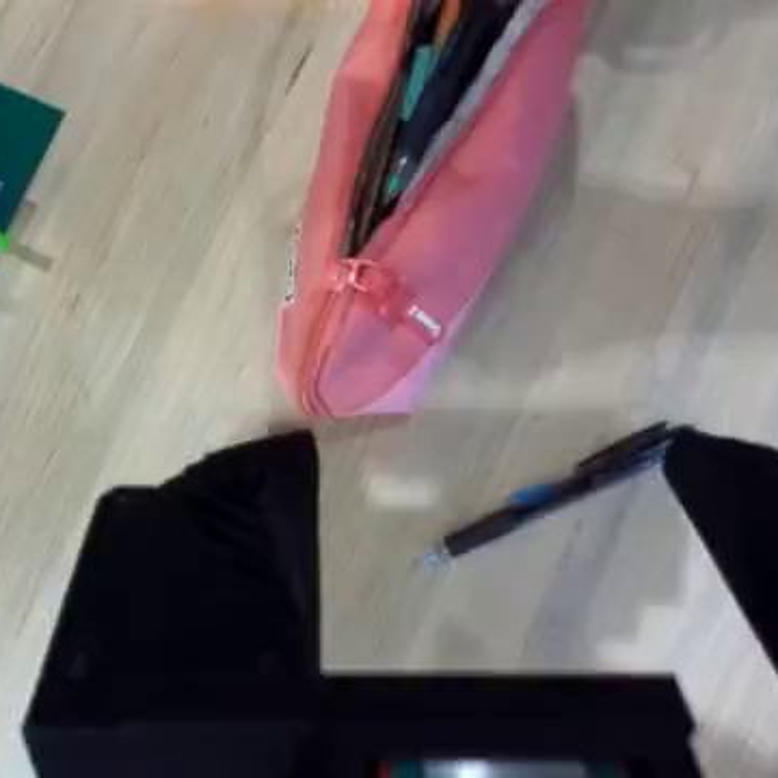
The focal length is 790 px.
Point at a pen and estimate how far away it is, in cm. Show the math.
Pixel: (610, 465)
Edges: (421, 560), (678, 432)
Size in pixels = sqrt((678 - 421)^2 + (560 - 432)^2) = 287 px
Real size ≈ 13.6 cm
Depth = focal length * real size / size in pixels = 790 * 13.6 / 287 = 37.4 cm
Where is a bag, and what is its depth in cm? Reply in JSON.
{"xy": [379, 299], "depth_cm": 32.9}
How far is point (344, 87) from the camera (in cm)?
34.0
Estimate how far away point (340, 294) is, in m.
0.319
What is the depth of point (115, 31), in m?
0.443
